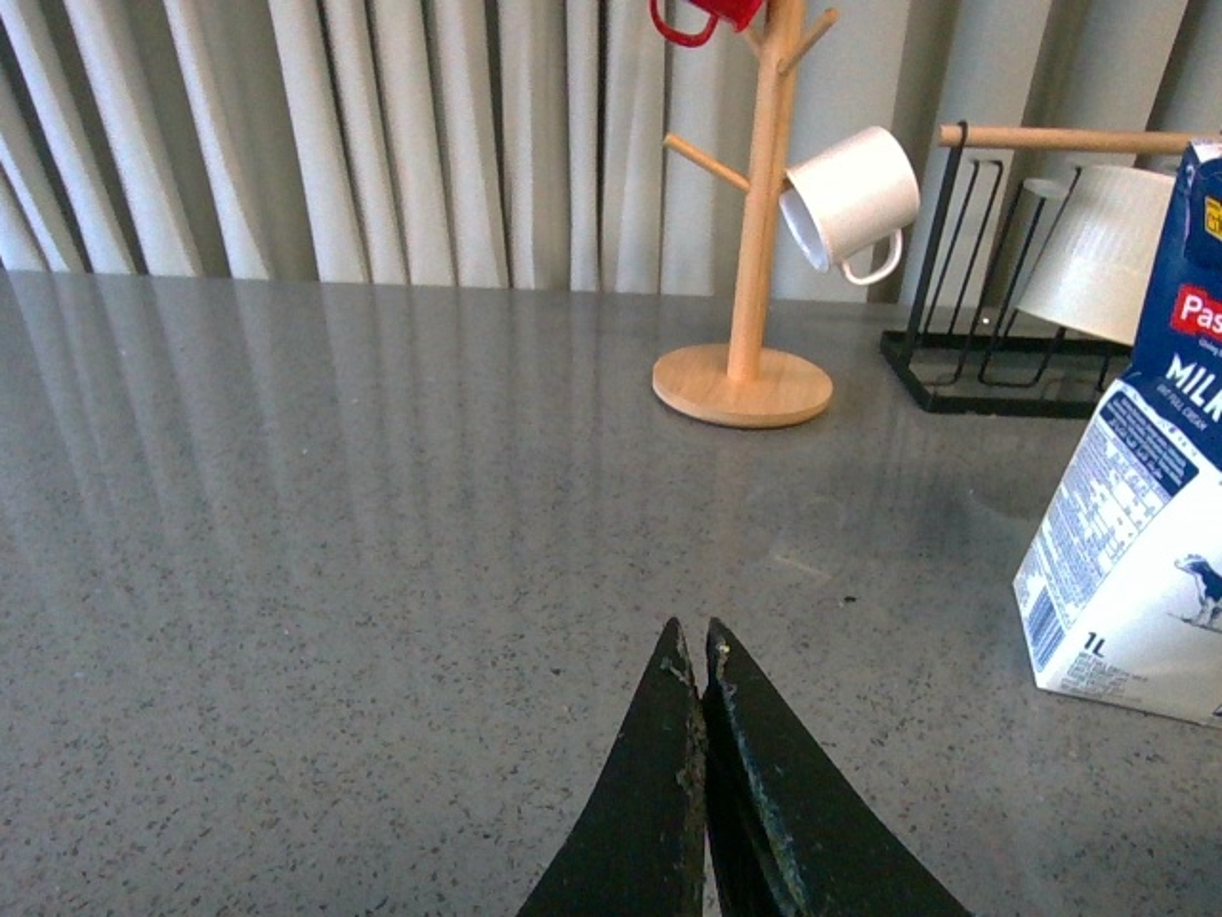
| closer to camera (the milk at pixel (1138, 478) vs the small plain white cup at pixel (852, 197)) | The milk |
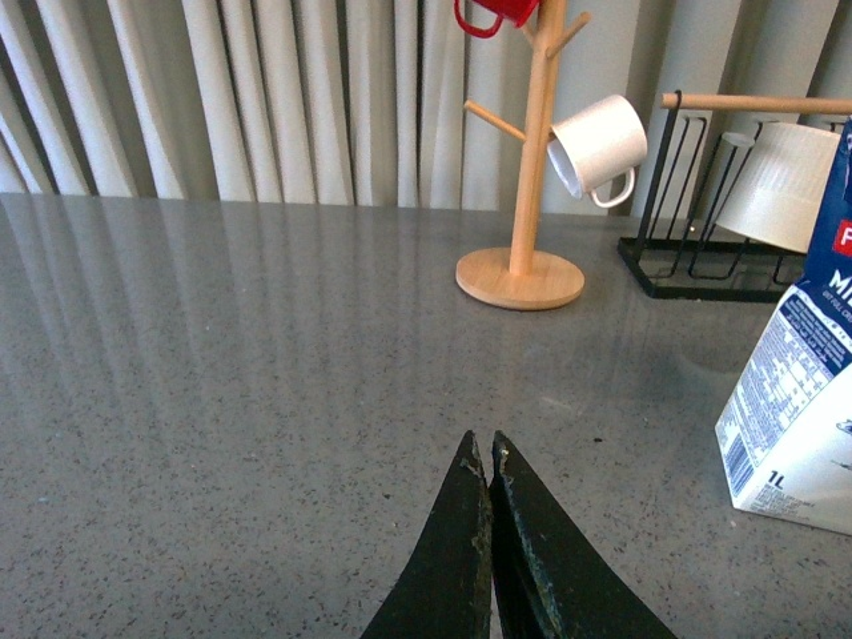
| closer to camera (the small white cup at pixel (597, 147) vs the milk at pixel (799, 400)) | The milk |
